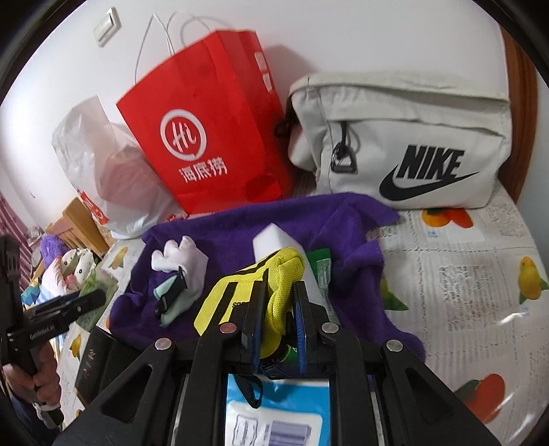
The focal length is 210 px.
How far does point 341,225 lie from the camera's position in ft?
0.740

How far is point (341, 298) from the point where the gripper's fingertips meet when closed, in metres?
0.078

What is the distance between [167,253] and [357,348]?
0.269 meters

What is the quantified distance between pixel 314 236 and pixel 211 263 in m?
0.146

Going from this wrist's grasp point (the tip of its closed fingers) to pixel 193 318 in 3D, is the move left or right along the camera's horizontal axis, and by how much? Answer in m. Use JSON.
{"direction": "left", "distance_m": 0.105}

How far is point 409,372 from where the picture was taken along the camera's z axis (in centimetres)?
5.0

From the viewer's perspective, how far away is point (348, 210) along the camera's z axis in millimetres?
229

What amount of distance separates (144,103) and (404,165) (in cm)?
36.4

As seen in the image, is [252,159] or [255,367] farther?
[252,159]

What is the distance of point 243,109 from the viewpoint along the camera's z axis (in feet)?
0.723

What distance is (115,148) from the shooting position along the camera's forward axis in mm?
294

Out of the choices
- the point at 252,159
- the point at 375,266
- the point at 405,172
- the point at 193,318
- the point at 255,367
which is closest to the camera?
the point at 255,367

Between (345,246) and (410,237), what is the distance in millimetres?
96

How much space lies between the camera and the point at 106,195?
29.1 centimetres

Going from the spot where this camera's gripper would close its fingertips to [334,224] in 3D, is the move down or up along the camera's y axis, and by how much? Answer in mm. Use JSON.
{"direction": "up", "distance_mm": 46}

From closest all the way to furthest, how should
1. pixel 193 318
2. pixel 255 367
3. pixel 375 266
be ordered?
1. pixel 255 367
2. pixel 375 266
3. pixel 193 318

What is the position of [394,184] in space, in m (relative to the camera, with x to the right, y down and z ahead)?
(0.137, -0.057, 0.219)

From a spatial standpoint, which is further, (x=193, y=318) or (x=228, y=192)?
(x=228, y=192)

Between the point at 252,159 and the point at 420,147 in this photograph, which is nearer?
the point at 420,147

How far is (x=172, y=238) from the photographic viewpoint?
32.8 cm

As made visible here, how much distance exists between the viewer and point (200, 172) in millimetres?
306

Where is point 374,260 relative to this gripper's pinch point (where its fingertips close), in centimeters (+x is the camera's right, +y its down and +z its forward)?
(8.3, -1.3, 4.2)

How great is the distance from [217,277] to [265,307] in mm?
185

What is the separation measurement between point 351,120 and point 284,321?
216 millimetres

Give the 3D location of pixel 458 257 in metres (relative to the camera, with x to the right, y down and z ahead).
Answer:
(0.209, 0.029, 0.180)

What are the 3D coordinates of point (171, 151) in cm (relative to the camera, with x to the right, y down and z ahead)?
(-17.0, -12.9, 28.5)

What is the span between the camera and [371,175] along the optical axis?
22.4 cm
